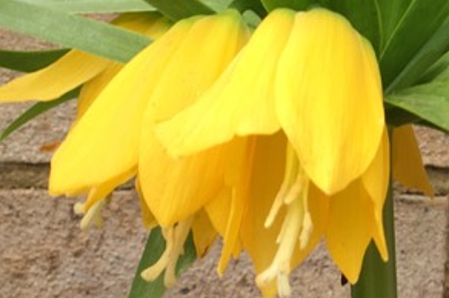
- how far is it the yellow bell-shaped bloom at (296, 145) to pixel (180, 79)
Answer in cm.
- approximately 4.5 cm
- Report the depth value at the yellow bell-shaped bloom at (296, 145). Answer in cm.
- approximately 42.4 cm
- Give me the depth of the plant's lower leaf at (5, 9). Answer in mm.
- approximately 470 mm
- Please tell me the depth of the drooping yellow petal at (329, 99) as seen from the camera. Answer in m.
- approximately 0.435 m
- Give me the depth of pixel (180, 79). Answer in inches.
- approximately 17.8 in
